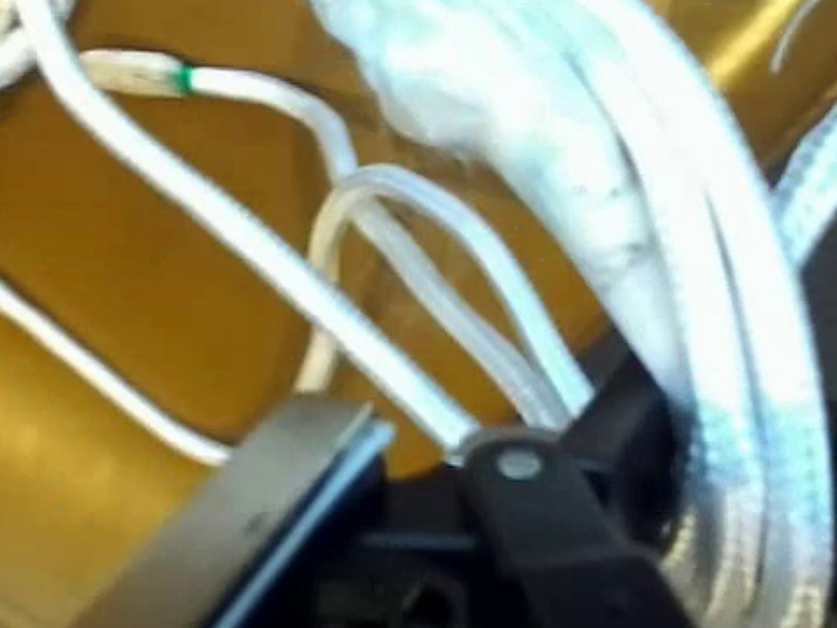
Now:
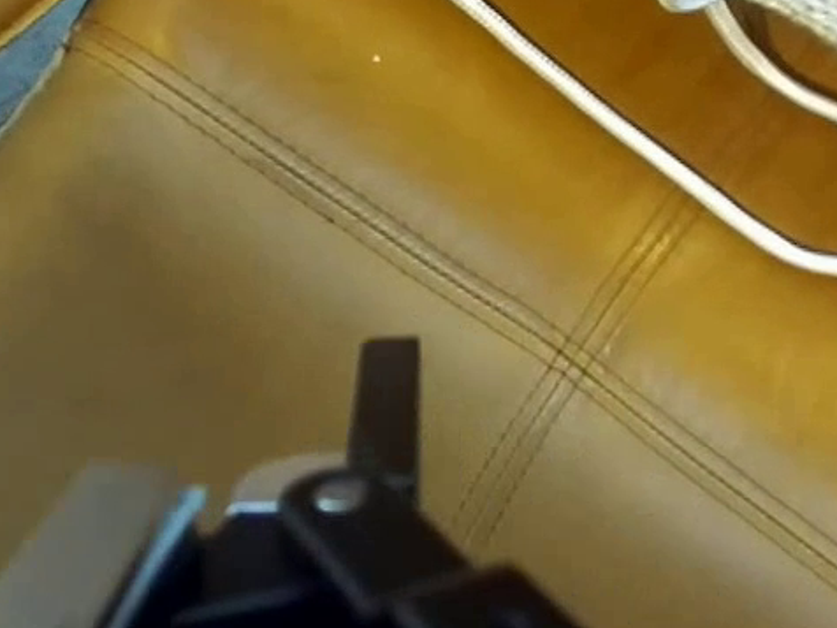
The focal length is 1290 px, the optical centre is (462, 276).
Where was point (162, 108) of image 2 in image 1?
out of view
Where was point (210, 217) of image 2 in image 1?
out of view
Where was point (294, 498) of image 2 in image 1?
on the gripper
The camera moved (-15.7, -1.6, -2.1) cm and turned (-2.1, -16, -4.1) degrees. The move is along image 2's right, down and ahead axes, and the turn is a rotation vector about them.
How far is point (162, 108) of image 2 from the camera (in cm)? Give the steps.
In image 1: out of view, so can't triangulate
Depth ≈ 44.2 cm
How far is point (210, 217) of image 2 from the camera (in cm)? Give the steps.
In image 1: out of view, so can't triangulate
Depth ≈ 43.2 cm
